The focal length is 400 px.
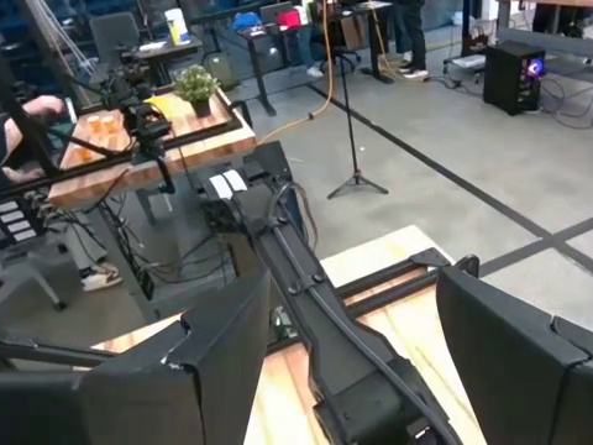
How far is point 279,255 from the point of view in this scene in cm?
32.7

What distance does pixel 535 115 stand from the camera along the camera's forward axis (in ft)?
10.296

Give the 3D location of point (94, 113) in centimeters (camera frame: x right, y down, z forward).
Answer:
(-105.5, -57.4, 217.0)

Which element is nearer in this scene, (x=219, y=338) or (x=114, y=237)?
(x=219, y=338)

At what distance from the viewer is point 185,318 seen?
7.7 centimetres

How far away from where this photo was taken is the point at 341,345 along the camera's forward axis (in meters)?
0.280

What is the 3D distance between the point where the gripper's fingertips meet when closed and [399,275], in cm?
72.2

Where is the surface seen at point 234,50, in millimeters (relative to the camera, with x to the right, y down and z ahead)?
(-716, -1994, 4696)

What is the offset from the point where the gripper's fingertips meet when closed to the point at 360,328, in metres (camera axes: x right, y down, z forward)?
(0.028, 0.057, 0.176)

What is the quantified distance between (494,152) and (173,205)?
2273 millimetres

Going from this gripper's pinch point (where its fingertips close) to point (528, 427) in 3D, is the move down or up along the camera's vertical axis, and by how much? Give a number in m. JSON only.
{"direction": "down", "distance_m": 0.017}

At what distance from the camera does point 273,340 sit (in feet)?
2.342

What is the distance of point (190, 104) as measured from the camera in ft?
6.354

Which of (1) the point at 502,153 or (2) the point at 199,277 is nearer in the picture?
(2) the point at 199,277

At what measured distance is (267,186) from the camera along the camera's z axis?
1.183ft

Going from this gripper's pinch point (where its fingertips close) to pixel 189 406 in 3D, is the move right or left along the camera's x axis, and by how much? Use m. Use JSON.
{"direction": "left", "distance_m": 0.033}

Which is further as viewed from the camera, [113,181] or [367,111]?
[367,111]

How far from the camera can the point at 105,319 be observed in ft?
7.033

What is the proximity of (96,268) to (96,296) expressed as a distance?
157 millimetres

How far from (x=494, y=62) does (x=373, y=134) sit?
1171 millimetres

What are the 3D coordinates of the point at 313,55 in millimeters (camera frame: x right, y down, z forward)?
(205, -2016, 4833)

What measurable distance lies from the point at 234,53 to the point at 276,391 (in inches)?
184.29

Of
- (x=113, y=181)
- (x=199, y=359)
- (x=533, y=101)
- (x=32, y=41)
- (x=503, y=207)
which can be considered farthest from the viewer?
(x=32, y=41)

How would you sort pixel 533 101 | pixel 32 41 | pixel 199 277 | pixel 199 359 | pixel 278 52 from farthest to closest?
pixel 278 52 → pixel 32 41 → pixel 533 101 → pixel 199 277 → pixel 199 359

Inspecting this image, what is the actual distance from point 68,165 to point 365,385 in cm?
170.8

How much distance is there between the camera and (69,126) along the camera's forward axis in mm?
2061

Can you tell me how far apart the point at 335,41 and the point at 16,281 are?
3784 mm
